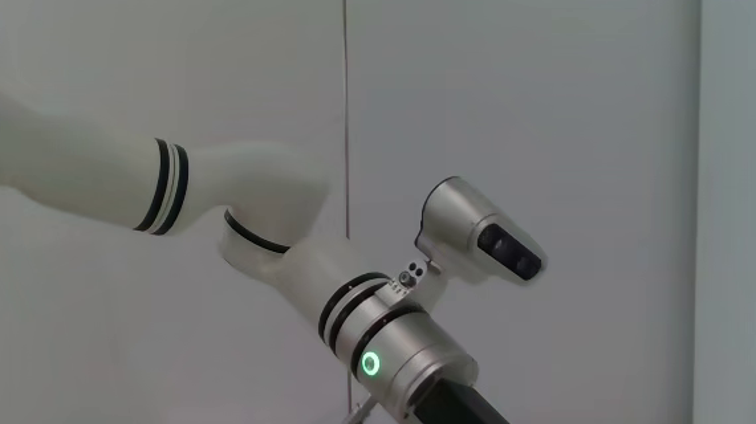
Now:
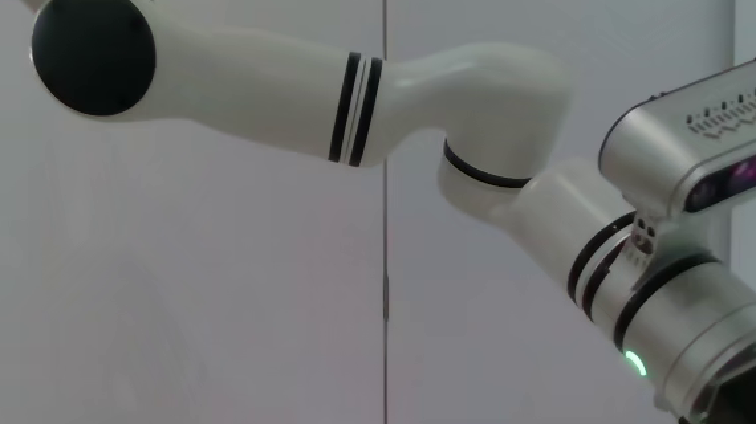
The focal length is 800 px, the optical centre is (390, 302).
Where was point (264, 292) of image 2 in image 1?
[224, 286]
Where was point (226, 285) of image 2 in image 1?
[184, 280]
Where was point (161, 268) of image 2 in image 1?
[116, 263]
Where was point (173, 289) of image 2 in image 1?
[129, 284]
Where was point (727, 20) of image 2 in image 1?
[695, 7]
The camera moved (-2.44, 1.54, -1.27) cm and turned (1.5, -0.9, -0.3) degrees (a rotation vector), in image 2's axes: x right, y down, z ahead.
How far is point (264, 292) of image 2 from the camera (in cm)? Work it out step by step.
Match in image 1: (224, 286)
Lens distortion: small
Without the rotation = (224, 286) rotated by (-1.5, 0.9, 0.3) degrees = (237, 306)
Parallax in x = 237 − 264 = -27 px
Pixels from centre = 237 − 390 = -153 px
Depth = (focal length × move right − pixels from centre × move ahead) ÷ parallax = (800 × (-2.44) − (-153) × (-1.27)) ÷ (-27) = (-1952 − 194.31) ÷ (-27) = -2146.31 ÷ (-27) = 79.5 cm
